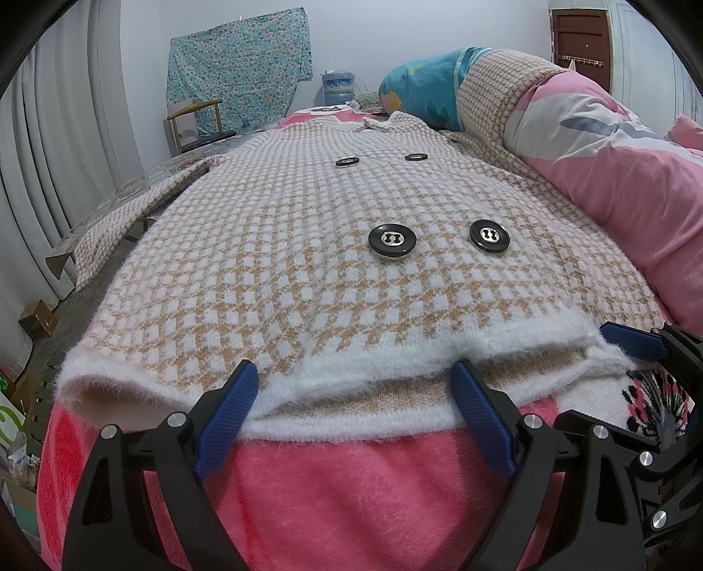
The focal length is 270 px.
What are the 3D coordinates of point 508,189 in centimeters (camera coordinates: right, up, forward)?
(18.3, 12.1, 25.1)

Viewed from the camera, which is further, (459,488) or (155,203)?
(155,203)

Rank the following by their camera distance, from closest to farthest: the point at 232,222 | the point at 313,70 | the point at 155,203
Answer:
the point at 232,222 < the point at 155,203 < the point at 313,70

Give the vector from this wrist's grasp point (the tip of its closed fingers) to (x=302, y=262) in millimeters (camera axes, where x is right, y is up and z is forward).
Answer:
(-25, 52, 13)

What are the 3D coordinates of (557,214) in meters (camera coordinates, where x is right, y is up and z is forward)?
(0.241, 0.093, 0.231)

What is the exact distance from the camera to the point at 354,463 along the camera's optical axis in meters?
0.078

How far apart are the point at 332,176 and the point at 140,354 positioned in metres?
0.212

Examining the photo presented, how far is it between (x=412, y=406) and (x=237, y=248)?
0.133 meters

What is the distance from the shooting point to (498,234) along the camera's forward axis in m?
0.143

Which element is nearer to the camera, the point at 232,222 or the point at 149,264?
the point at 149,264

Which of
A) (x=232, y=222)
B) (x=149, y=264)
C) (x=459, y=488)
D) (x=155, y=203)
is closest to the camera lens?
(x=459, y=488)

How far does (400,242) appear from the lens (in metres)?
0.137

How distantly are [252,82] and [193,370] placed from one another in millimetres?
2453

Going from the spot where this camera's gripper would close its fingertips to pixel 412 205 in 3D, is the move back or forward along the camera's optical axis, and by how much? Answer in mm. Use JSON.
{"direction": "forward", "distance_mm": 42}

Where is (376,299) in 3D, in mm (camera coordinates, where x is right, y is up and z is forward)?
(12, -2, 118)

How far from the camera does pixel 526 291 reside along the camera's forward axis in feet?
0.381

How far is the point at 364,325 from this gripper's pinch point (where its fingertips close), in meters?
0.031

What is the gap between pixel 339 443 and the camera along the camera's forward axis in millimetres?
85

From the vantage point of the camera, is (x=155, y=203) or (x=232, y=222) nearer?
(x=232, y=222)

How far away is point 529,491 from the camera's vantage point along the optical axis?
0.038 meters

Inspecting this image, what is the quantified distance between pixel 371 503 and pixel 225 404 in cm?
5.7

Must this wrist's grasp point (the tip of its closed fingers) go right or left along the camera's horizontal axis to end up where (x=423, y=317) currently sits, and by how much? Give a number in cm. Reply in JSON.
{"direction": "right", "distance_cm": 3.2}

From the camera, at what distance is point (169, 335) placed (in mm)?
108

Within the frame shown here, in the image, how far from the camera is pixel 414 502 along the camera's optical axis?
66mm

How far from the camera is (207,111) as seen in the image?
1628 mm

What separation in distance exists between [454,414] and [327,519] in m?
0.059

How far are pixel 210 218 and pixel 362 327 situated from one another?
0.514 ft
